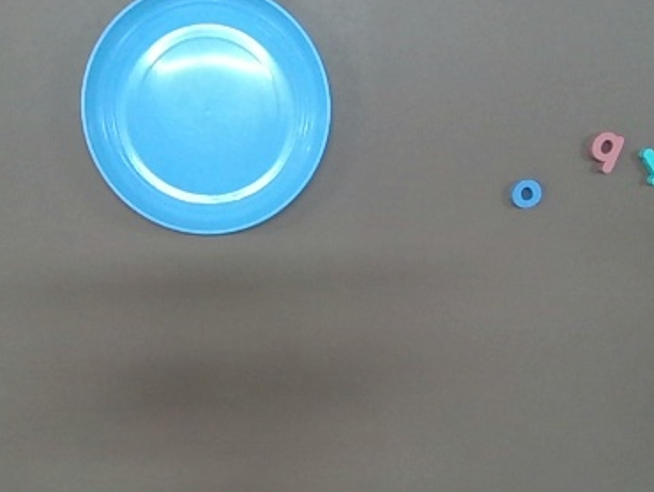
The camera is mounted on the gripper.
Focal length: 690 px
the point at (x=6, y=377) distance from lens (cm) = 58.3
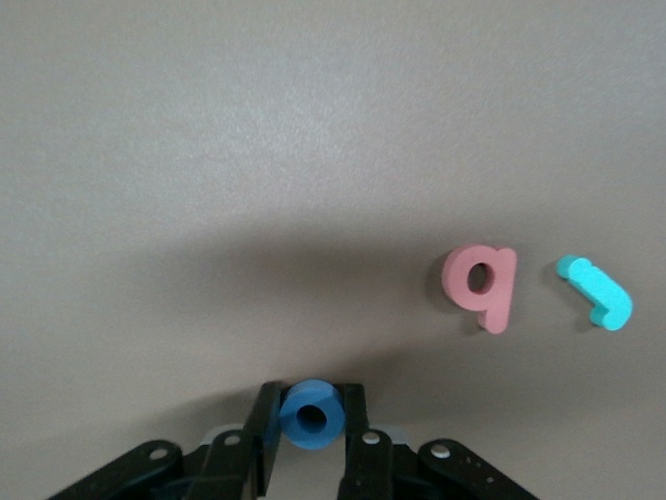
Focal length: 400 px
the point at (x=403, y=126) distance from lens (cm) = 14.8
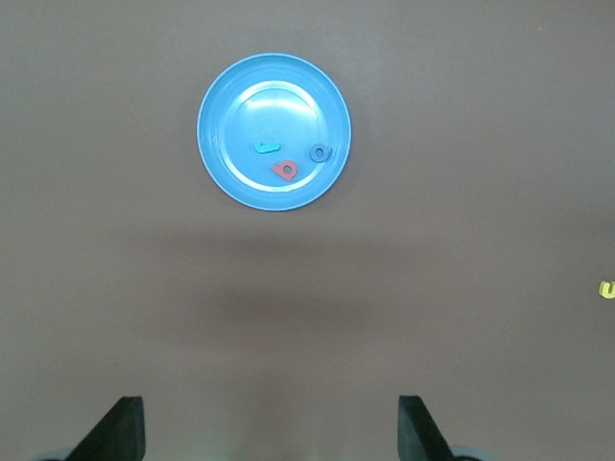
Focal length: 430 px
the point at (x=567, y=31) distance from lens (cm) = 55.9
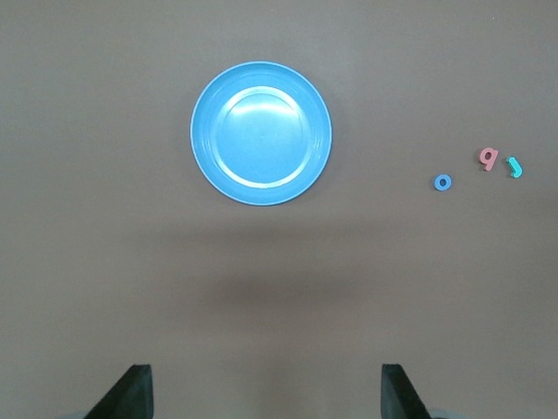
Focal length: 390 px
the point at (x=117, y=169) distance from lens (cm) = 58.2
